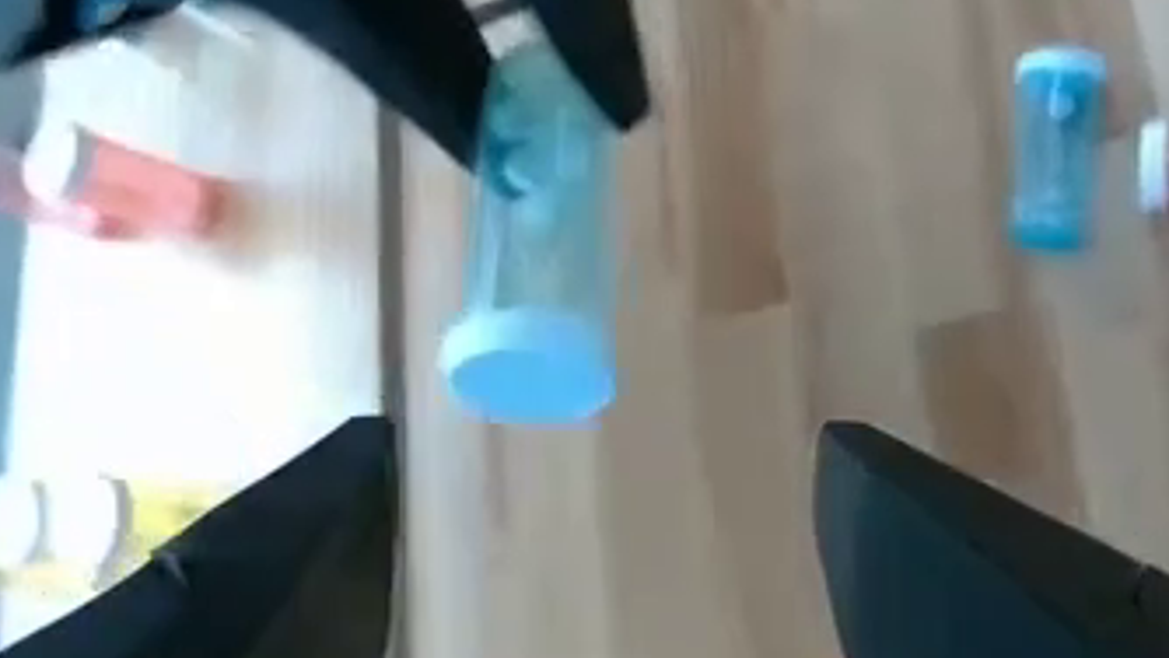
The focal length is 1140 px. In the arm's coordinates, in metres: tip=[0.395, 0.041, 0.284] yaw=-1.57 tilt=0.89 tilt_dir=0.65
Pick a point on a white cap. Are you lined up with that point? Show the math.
White cap: pixel (530, 372)
Going straight down, the gripper lands at: (1158, 591)
Error right in the picture ≈ -0.045 m
Error up in the picture ≈ 0.025 m
Picture right, in the arm's axes = (cos(yaw), sin(yaw)) = (cos(-1.57), sin(-1.57)) = (0.001, -1.000)
Picture up, in the arm's axes = (-sin(yaw), cos(yaw)) = (1.000, 0.001)
Move = error right · picture right + error up · picture up = -0.045 · (0.001, -1.000) + 0.025 · (1.000, 0.001) = (0.025, 0.045) m
New position = tip + move = (0.395, 0.041) + (0.025, 0.045) = (0.420, 0.086) m
Length of the move = √(0.025² + 0.045²) = 0.051 m
Lined up (within 0.02 m)? 0.051 ≥ 0.02, so no
